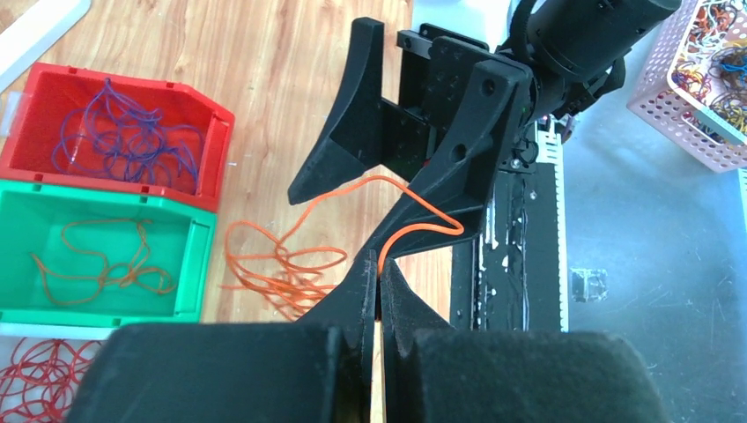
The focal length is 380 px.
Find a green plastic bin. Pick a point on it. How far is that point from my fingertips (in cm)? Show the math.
Where the fingertips would meet: at (378, 262), depth: about 14.9 cm
Green plastic bin: at (40, 207), depth: about 37.1 cm
Ahead = object depth - fingertip depth = 37.1 - 14.9 = 22.2 cm
Right of the fingertips: about -33.5 cm
Down from the fingertips: about -2.6 cm
Distance = sqrt(ahead^2 + right^2 + down^2) = sqrt(22.2^2 + (-33.5)^2 + (-2.6)^2) = 40.3 cm
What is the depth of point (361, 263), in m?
0.131
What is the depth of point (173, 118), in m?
0.431
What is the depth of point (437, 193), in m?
0.202
